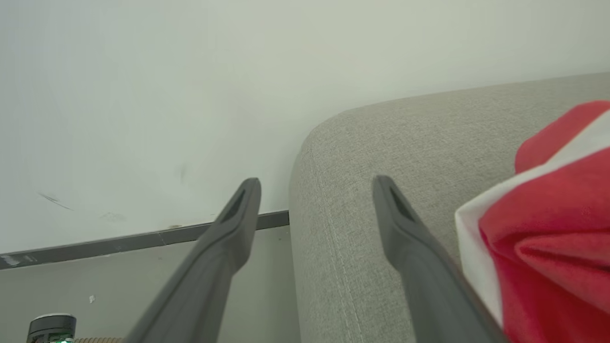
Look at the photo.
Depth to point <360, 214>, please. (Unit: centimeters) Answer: approximately 20.9cm
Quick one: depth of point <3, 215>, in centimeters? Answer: approximately 52.3cm
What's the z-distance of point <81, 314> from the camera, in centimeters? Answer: approximately 51.5cm
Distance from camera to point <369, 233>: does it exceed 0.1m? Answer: yes
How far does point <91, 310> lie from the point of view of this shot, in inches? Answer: approximately 20.5in
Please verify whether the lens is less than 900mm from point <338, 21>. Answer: yes
